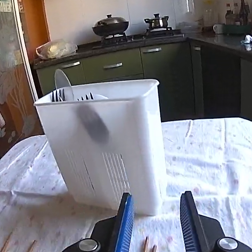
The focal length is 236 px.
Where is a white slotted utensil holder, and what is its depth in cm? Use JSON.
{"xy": [114, 137], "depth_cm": 23.6}
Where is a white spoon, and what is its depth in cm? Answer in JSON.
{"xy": [61, 82], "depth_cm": 28.1}
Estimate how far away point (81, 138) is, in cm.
25.1
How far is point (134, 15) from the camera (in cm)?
206.7
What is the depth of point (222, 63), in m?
1.179
